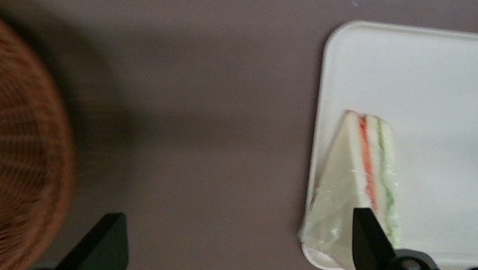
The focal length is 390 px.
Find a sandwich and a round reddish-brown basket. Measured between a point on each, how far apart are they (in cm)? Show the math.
Sandwich: pixel (362, 174), depth ≈ 34.8 cm
Round reddish-brown basket: pixel (17, 155), depth ≈ 35.8 cm
Gap across the image ≈ 32.0 cm
Depth gap = 35.8 − 34.8 = 1.0 cm
Straight-line distance = √(gap across the image² + depth gap²) = √(32.0² + 1.0²) = 32.0 cm
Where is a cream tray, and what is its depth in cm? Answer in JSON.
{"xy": [473, 107], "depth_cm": 40.2}
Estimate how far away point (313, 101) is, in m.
0.39
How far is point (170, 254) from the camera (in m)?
0.41
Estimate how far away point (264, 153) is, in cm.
39.6
